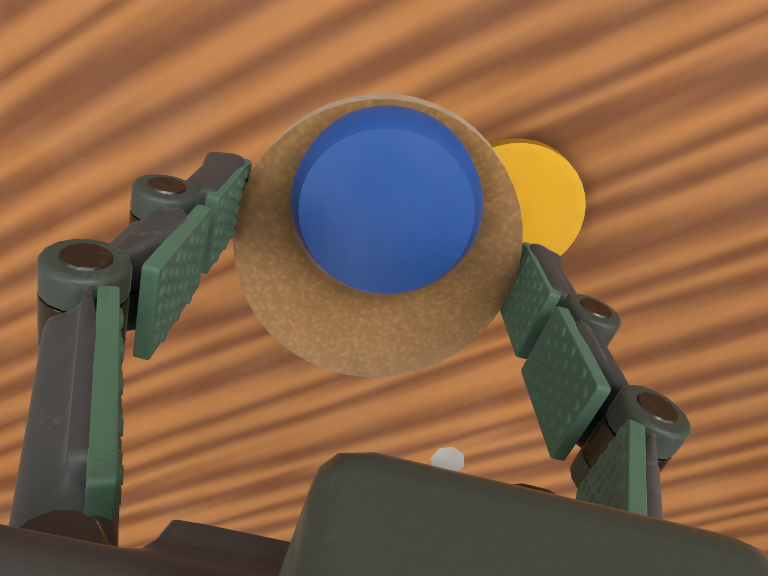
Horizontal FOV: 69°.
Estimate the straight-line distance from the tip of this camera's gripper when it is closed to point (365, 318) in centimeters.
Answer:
2.9

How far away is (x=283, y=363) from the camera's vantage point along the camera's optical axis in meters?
0.343

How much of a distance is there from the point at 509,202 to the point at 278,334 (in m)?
0.091

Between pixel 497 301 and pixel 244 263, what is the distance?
0.085 meters

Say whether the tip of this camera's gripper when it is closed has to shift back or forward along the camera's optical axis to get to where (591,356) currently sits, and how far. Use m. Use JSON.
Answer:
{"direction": "back", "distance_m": 0.038}

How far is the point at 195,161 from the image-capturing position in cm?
28.4

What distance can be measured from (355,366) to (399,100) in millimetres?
95

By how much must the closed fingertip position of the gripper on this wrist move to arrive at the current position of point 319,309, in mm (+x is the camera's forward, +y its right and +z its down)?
(19, -21, 17)

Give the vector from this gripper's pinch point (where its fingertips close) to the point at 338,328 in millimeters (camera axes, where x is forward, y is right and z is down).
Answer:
(23, -15, 24)

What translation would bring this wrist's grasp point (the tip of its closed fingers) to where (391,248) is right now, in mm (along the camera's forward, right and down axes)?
(-11, 3, -2)

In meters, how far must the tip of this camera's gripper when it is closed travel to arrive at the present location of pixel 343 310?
0.029

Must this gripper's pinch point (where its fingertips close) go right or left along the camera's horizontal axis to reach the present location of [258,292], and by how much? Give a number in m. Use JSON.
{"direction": "left", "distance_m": 0.041}

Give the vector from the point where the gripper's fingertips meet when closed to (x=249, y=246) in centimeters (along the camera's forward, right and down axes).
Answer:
(0.8, -4.2, -0.4)

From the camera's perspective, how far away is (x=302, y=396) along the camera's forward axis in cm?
35.5

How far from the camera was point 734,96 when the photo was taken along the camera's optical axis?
9.88 inches

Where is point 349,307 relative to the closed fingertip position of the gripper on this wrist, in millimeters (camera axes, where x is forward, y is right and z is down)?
(18, -11, 16)

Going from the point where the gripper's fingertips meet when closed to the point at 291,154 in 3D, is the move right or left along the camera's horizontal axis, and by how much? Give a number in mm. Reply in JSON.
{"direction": "left", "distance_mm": 26}

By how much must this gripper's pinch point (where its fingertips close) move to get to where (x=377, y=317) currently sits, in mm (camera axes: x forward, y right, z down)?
(20, -1, 20)

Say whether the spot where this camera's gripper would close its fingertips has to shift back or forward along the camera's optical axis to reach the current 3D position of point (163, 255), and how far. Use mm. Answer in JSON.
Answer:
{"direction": "back", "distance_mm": 57}

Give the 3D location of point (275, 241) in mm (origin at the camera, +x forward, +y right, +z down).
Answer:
(179, -35, -15)
